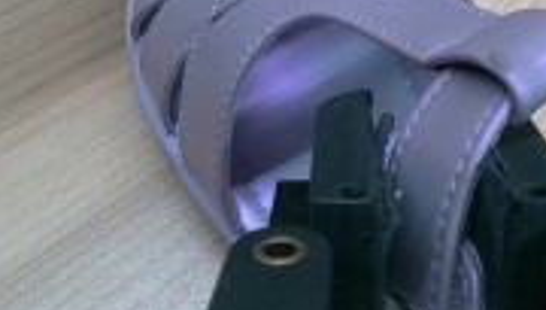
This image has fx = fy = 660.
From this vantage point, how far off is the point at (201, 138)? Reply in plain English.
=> The camera sees the point at (201, 138) at a depth of 11.2 centimetres.
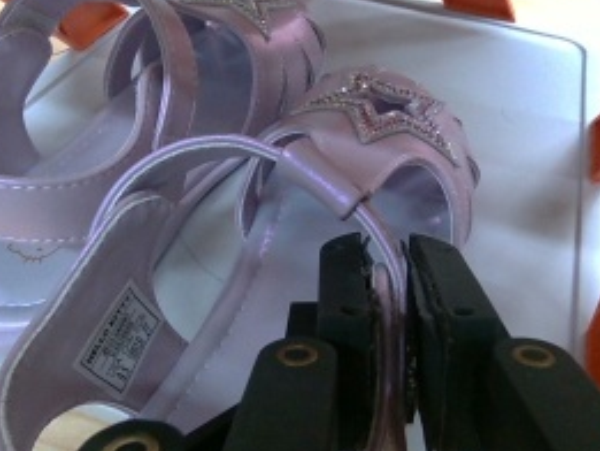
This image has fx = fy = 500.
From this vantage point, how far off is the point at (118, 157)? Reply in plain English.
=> The camera sees the point at (118, 157) at a depth of 9.8 centimetres.
